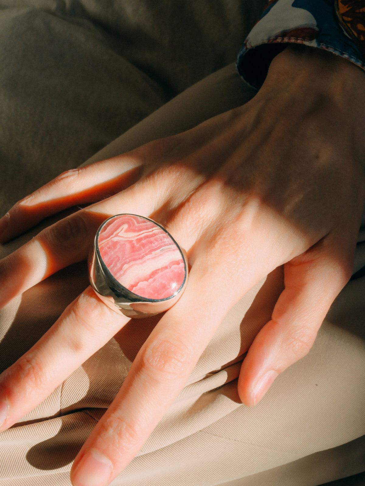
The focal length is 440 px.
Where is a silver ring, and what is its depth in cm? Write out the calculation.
Location: (137, 266)
Edge pixels: (105, 220), (166, 309)
Size in the image = √((166 − 105)² + (309 − 220)²) = 108 px
Actual size ≈ 3.4 cm
Depth = focal length × actual size ÷ size in the image = 440 × 3.4 ÷ 108 = 13.9 cm
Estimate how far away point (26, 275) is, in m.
0.14
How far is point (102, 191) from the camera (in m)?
0.18
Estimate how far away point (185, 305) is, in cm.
14.1
